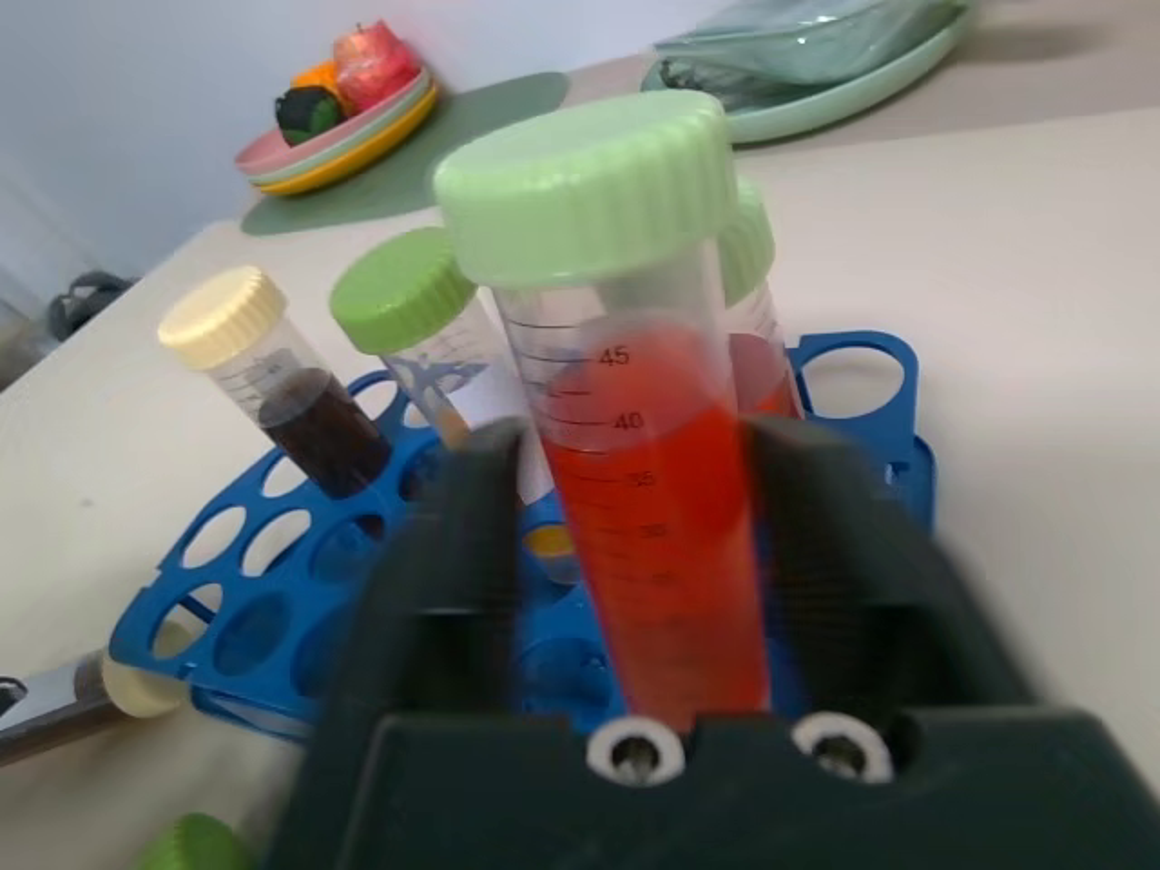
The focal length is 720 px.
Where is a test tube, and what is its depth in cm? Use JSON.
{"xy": [227, 330], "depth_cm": 19.0}
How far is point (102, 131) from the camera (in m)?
0.95
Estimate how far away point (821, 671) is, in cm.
8.7
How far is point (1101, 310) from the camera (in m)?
0.22
